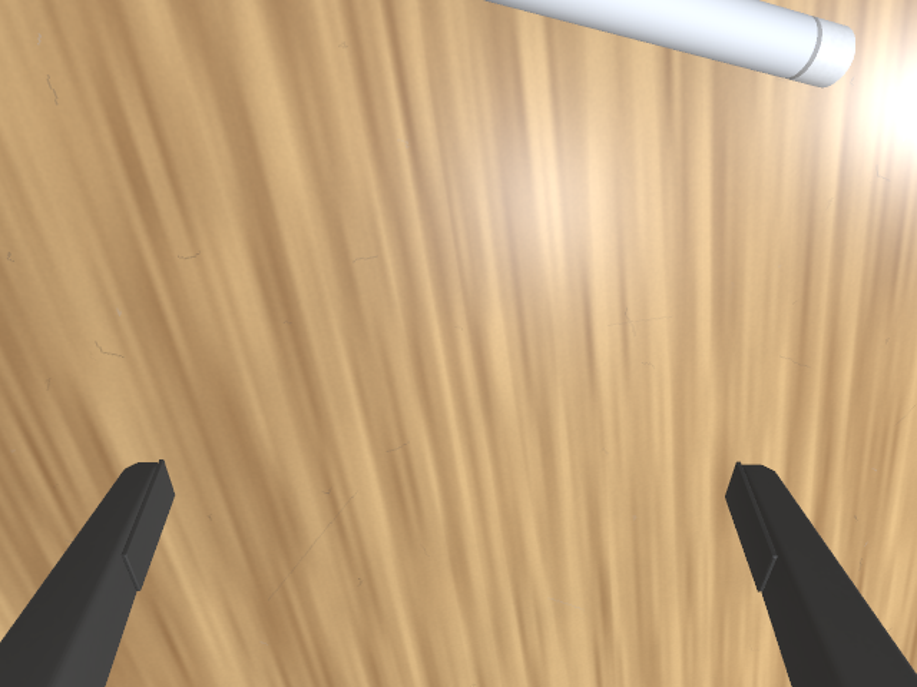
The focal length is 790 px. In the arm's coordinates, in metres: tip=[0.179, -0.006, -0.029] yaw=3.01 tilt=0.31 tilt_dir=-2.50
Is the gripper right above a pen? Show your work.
Pen: pixel (718, 32)
Where the gripper would land: (405, 356)
Error right in the image ≈ 0.051 m
Error up in the image ≈ 0.059 m
Image right, in the arm's axes = (cos(yaw), sin(yaw)) = (cos(3.01), sin(3.01)) = (-0.991, 0.131)
Image up, in the arm's axes = (-sin(yaw), cos(yaw)) = (-0.131, -0.991)
Move = error right × image right + error up × image up = 0.051 × (-0.991, 0.131) + 0.059 × (-0.131, -0.991) = (-0.058, -0.052) m
New position = tip + move = (0.179, -0.006) + (-0.058, -0.052) = (0.121, -0.058) m
Length of the move = √((-0.058)² + (-0.052)²) = 0.078 m
Lined up (within 0.02 m)? 0.078 ≥ 0.02, so no
